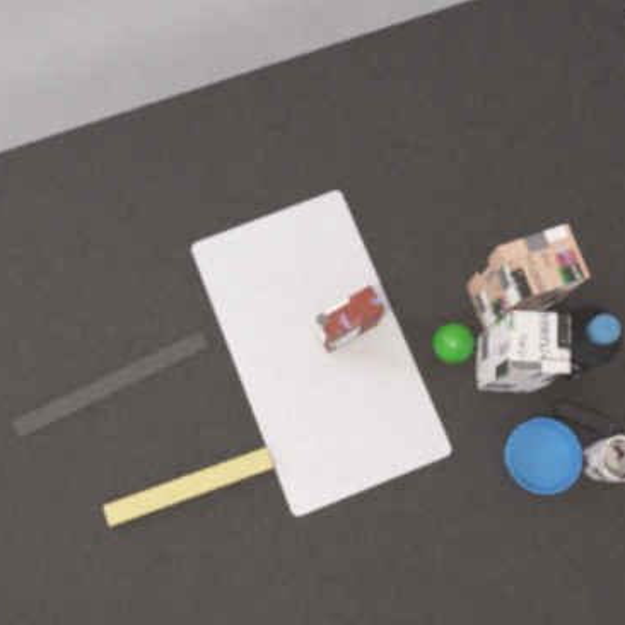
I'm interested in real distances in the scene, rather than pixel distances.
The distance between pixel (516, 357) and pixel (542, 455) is 18.9 centimetres.
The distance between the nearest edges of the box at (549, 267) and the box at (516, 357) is 1.0 centimetres.
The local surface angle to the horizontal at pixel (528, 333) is 0 deg.
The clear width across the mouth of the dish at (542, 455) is 8.3 centimetres.
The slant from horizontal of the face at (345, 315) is 0 deg.
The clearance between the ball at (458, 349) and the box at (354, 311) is 7.0 centimetres.
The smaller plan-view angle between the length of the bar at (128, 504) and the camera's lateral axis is 20 deg.
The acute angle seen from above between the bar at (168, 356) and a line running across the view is 27 deg.
